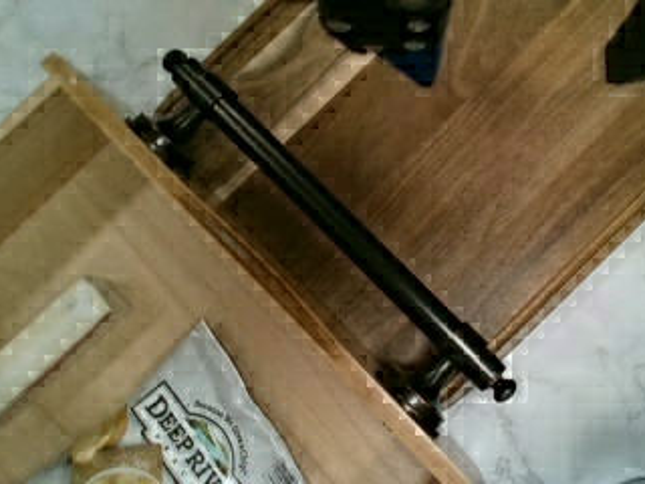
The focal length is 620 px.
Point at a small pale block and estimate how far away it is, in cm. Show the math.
Position in the image: (33, 353)
Endpoints: (14, 338), (45, 372)
Size in pixels = √((45 − 14)² + (372 − 338)²) = 46 px
Actual size ≈ 2.9 cm
Distance = focal length × actual size ÷ size in pixels = 620 × 2.9 ÷ 46 = 39.1 cm
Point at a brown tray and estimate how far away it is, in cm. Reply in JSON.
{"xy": [527, 182], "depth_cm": 45.0}
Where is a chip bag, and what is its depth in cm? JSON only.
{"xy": [200, 428], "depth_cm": 39.5}
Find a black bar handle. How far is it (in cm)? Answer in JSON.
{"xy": [337, 228], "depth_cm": 37.9}
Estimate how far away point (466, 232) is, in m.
0.448
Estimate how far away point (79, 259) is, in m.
0.435
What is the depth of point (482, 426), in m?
0.444
